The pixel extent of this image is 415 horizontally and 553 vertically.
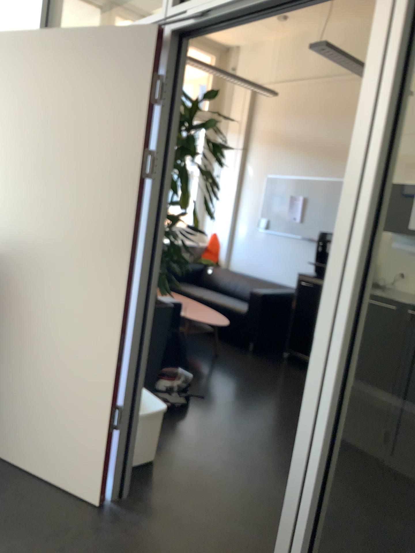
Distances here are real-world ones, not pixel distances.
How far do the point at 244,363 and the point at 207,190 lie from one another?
2.05 m

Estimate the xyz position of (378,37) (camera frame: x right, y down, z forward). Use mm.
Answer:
(437, -613, 1204)

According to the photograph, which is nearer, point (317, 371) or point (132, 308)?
point (317, 371)

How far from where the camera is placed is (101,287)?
205 cm

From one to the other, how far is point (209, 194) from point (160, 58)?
1.16 m

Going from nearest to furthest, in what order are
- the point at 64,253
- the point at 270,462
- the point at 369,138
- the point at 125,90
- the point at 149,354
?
1. the point at 369,138
2. the point at 125,90
3. the point at 64,253
4. the point at 270,462
5. the point at 149,354

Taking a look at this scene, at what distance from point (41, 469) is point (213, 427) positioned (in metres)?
1.17

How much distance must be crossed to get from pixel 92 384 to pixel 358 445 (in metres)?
1.95

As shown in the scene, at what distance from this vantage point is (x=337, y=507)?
241cm

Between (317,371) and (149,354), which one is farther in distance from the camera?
(149,354)

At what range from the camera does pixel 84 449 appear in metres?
2.15

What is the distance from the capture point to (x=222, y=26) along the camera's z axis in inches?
67.2

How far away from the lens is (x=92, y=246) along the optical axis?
206 cm

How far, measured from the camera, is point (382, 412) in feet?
10.9

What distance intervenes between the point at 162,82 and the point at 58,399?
150cm

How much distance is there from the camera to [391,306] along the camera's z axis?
3.95 meters

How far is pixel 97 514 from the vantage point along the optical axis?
2.08 meters

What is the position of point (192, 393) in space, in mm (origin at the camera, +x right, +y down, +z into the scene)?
(-121, 891, 3520)

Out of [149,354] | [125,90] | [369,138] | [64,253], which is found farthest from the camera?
[149,354]

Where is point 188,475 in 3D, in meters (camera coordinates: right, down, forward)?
(-0.11, 1.06, 2.48)

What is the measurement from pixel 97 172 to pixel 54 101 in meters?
0.40

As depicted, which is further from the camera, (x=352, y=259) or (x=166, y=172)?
(x=166, y=172)

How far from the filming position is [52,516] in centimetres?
203
